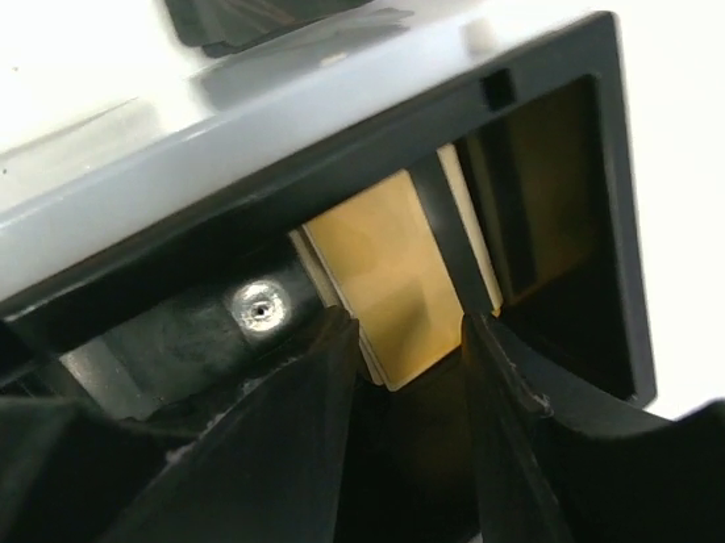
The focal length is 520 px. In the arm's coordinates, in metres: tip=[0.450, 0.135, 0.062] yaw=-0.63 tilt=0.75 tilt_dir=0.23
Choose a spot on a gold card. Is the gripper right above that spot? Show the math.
Gold card: pixel (388, 258)
Where the gripper would land: (373, 297)
Offset right in the image: about 0.006 m
Offset up in the image: about 0.013 m
Image right, in the arm's axes = (cos(yaw), sin(yaw)) = (cos(-0.63), sin(-0.63)) = (0.808, -0.589)
Image up, in the arm's axes = (-sin(yaw), cos(yaw)) = (0.589, 0.808)
Move = offset right * image right + offset up * image up = 0.006 * (0.808, -0.589) + 0.013 * (0.589, 0.808) = (0.013, 0.007) m
Goal = tip + move = (0.450, 0.135) + (0.013, 0.007) = (0.463, 0.142) m
Distance to move = sqrt(0.013^2 + 0.007^2) = 0.015 m
Lined up (within 0.02 m)? 0.015 < 0.02, so yes
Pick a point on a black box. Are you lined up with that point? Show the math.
Black box: pixel (619, 205)
Where the gripper would land: (373, 297)
Offset right in the image: about 0.035 m
Offset up in the image: about 0.039 m
Image right, in the arm's axes = (cos(yaw), sin(yaw)) = (cos(-0.63), sin(-0.63)) = (0.808, -0.589)
Image up, in the arm's axes = (-sin(yaw), cos(yaw)) = (0.589, 0.808)
Move = offset right * image right + offset up * image up = 0.035 * (0.808, -0.589) + 0.039 * (0.589, 0.808) = (0.051, 0.011) m
Goal = tip + move = (0.450, 0.135) + (0.051, 0.011) = (0.501, 0.146) m
Distance to move = sqrt(0.051^2 + 0.011^2) = 0.052 m
Lined up (within 0.02 m)? 0.052 >= 0.02, so no
